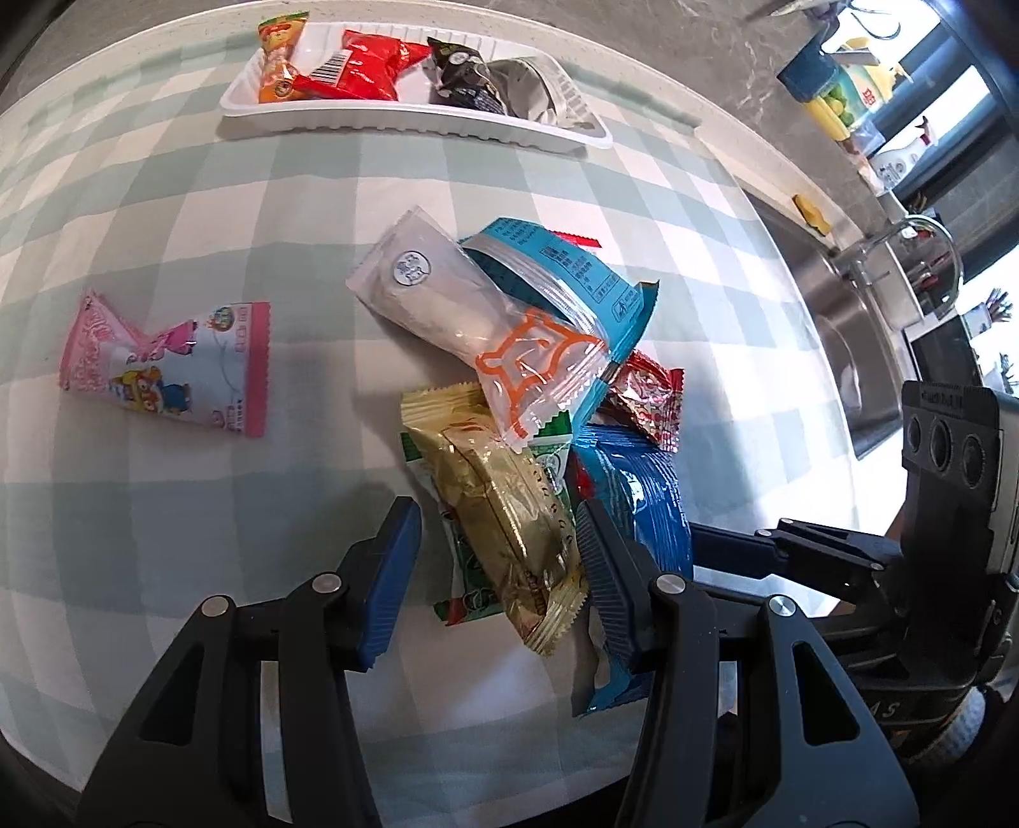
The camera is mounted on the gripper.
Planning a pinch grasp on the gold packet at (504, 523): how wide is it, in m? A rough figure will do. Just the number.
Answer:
0.04
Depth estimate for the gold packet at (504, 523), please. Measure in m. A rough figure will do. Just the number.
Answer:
0.12
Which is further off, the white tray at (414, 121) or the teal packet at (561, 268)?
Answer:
white tray
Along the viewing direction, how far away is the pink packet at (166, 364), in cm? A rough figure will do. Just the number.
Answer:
12
